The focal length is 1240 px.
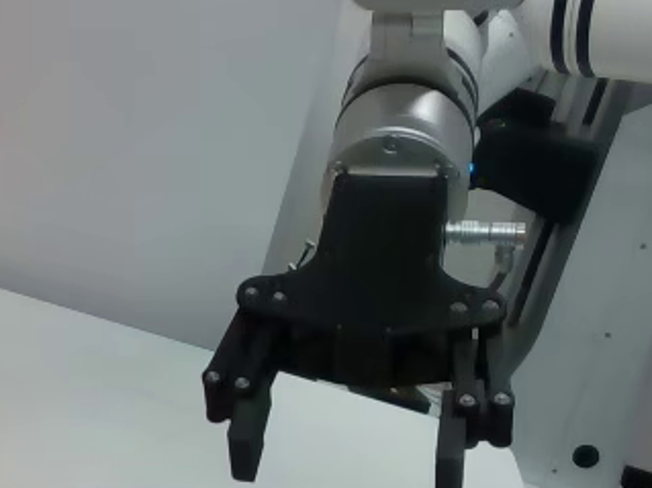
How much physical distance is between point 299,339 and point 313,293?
0.019 meters

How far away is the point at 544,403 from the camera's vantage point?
221.4 centimetres

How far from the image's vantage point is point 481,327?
0.449 meters

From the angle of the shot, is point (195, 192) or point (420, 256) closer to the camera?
point (420, 256)

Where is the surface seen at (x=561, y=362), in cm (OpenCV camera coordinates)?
(40.0, 20.5, 219.7)

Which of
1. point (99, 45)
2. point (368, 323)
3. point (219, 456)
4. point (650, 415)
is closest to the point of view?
point (368, 323)

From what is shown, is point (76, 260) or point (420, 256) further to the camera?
point (76, 260)

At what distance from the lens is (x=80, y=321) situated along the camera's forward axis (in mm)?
857

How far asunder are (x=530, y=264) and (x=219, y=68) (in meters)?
1.349

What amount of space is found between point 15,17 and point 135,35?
8.5cm

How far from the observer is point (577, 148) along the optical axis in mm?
2068

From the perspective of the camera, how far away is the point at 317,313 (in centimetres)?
44.6

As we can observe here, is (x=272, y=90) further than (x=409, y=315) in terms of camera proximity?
Yes

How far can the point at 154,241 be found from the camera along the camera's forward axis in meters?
0.909

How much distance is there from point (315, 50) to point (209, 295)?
195mm

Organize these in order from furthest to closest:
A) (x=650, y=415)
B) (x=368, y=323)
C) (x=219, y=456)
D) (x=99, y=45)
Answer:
(x=650, y=415) > (x=99, y=45) > (x=219, y=456) > (x=368, y=323)

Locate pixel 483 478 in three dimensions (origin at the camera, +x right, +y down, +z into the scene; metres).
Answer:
(0.100, 0.150, 0.807)

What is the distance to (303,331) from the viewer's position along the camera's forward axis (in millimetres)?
450

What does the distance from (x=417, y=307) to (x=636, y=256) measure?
1.778m

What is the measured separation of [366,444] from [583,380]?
147.3 centimetres

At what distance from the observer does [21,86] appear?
86.9 centimetres

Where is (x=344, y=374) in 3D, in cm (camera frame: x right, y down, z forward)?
(0.7, 4.7, 44.9)

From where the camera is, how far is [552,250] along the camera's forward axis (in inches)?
84.24
